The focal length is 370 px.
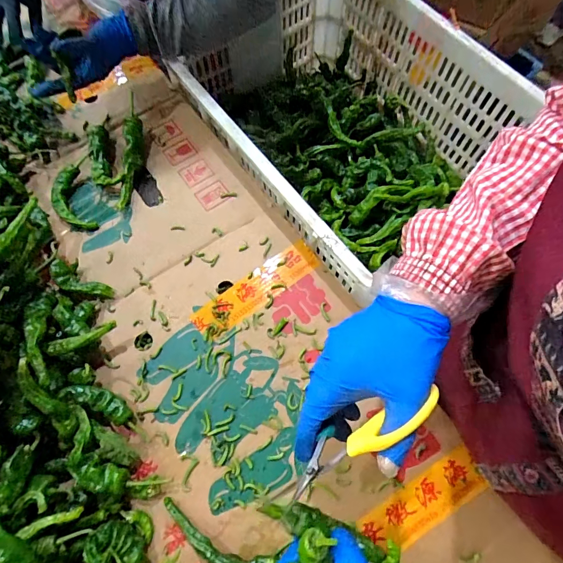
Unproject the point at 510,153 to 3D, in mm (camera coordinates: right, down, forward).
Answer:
(183, -103, 299)

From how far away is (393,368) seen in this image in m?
0.269

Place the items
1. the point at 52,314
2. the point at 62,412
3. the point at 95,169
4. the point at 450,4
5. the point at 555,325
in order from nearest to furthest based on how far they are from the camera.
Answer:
the point at 555,325, the point at 62,412, the point at 52,314, the point at 95,169, the point at 450,4

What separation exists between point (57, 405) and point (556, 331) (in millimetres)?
461

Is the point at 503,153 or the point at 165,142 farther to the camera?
the point at 165,142

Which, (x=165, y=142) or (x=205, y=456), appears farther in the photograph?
(x=165, y=142)

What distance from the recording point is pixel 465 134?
0.674 meters

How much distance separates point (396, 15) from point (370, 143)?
0.676ft

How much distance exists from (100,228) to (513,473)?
1.921 feet

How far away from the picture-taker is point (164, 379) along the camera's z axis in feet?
1.552

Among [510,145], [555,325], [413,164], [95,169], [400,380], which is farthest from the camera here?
[413,164]

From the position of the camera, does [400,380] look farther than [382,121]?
No

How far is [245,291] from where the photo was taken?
0.519 m

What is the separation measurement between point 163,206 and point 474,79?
0.526 m

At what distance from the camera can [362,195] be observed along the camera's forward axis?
26.81 inches

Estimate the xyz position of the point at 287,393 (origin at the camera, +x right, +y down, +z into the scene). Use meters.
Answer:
(0.007, 0.141, 0.467)

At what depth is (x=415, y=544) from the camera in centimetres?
41.9

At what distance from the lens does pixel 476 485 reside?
0.435 meters

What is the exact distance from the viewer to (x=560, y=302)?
0.722ft

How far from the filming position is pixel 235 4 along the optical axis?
22.48 inches

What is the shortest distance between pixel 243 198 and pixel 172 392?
0.967ft

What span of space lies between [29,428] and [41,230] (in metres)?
0.263

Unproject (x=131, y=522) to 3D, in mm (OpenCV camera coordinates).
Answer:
(-166, 265, 412)
